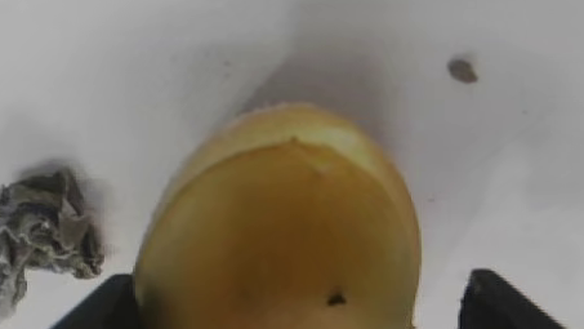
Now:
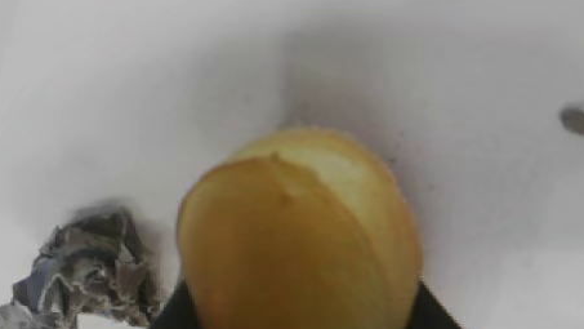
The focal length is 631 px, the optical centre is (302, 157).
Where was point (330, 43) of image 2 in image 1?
[245, 5]
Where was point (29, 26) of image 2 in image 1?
out of view
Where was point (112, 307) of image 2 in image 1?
[56, 256]
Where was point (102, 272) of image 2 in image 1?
[46, 225]
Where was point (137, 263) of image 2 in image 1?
[79, 216]
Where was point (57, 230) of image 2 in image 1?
[3, 188]
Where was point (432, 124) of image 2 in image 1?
[339, 77]
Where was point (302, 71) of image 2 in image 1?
[221, 32]
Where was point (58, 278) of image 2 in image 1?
[4, 230]
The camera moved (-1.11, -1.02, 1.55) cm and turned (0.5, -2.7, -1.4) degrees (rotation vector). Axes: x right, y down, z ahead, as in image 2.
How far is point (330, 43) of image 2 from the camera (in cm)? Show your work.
In image 1: (245, 5)
Lens distortion: small
With the camera's turn undone = (245, 5) rotated by (-0.5, 2.7, 1.4) degrees = (279, 10)
Shift in x = 279 - 330 = -51 px
Pixels from centre = 279 - 302 = -23 px
Depth = (focal length * move right - pixels from centre * move ahead) / shift = (631 * (-1.11) - (-23) * 1.55) / (-51) = (-700.41 - (-35.65)) / (-51) = -664.76 / (-51) = 13.0 cm
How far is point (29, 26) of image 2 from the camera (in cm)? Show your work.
In image 1: out of view, so can't triangulate
Depth by eye: about 14.4 cm
